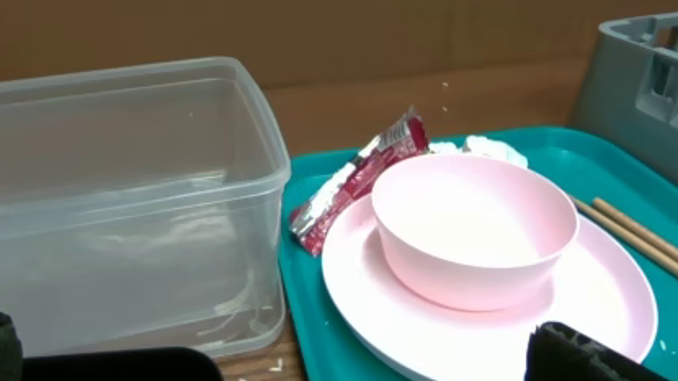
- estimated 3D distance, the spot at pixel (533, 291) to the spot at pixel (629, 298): 5 centimeters
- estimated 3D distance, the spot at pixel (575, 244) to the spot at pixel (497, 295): 9 centimeters
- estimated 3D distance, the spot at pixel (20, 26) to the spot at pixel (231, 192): 42 centimeters
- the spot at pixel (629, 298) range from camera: 32 centimeters
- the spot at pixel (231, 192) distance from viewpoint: 25 centimeters
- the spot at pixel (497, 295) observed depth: 31 centimeters
